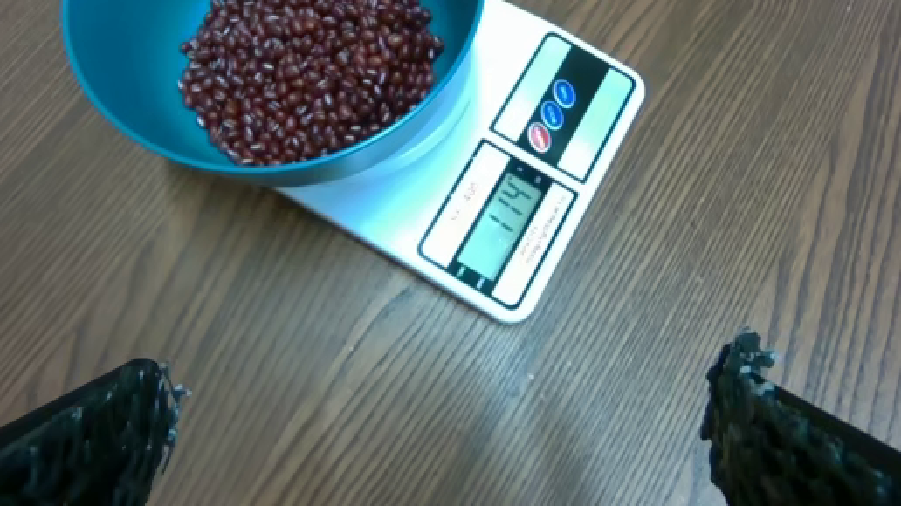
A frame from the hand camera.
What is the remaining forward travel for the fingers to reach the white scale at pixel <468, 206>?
175 mm

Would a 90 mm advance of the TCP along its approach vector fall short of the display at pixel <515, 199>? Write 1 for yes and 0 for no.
1

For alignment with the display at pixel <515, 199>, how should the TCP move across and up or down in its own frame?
Right: 35 mm / down: 54 mm

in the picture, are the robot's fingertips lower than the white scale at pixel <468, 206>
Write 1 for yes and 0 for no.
1

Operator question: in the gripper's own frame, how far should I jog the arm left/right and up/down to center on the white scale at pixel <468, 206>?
Right: 11 mm / down: 55 mm

